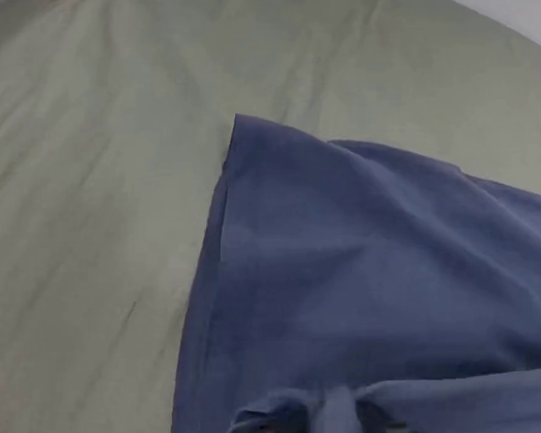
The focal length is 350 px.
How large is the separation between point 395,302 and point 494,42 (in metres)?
0.633

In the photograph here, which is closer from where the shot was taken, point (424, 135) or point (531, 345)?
point (531, 345)

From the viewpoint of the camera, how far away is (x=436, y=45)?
43.3 centimetres

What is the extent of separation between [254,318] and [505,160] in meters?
0.288

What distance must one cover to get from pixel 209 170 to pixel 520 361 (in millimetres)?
230

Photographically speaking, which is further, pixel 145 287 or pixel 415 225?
pixel 415 225

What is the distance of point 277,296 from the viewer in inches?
6.95

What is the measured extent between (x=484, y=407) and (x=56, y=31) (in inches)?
20.20

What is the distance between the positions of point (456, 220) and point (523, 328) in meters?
0.086

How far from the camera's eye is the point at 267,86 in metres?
0.292

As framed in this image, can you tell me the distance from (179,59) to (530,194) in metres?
0.334

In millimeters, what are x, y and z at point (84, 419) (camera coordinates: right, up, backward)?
(-91, -89, -133)

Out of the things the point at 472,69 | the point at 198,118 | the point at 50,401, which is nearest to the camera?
the point at 50,401

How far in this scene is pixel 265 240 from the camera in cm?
19.1

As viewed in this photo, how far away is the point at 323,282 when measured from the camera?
18.2 centimetres

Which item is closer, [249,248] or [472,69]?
[249,248]

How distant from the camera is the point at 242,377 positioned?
0.154 m

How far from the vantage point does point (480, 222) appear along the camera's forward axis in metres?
0.215

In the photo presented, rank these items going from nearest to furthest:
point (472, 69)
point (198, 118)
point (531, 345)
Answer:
1. point (531, 345)
2. point (198, 118)
3. point (472, 69)

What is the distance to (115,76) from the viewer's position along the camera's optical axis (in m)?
0.280

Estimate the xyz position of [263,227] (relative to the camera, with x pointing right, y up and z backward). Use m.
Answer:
(-0.004, -0.006, -0.196)

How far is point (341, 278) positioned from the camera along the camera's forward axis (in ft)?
0.604

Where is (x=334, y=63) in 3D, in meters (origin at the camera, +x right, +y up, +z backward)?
(0.060, 0.157, -0.335)
